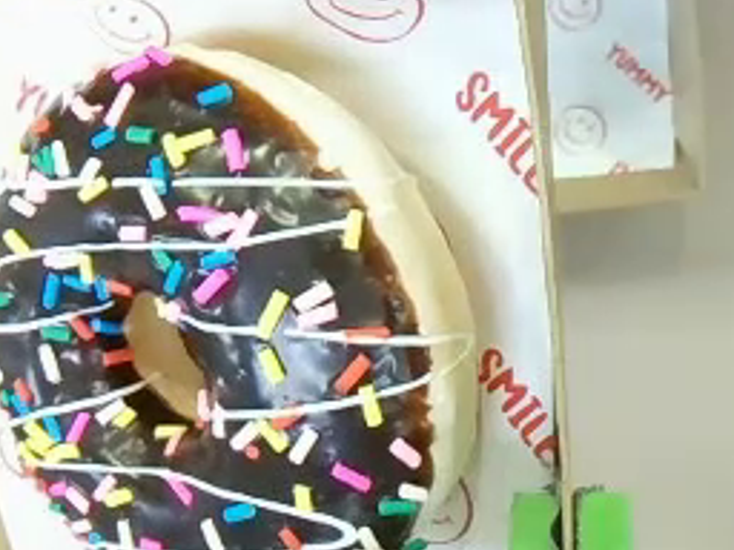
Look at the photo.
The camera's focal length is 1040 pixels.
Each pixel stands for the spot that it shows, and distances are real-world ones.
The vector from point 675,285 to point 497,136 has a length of 23.8 cm.
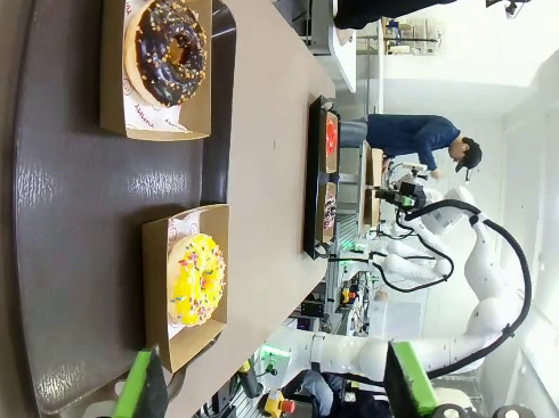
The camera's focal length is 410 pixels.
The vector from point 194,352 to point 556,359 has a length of 330.9 cm.
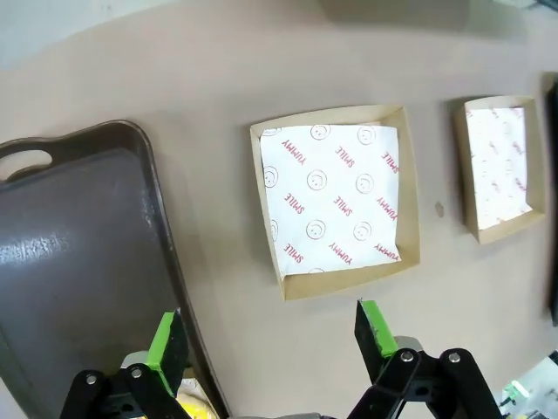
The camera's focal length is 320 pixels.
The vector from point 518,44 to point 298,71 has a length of 31.1 cm.
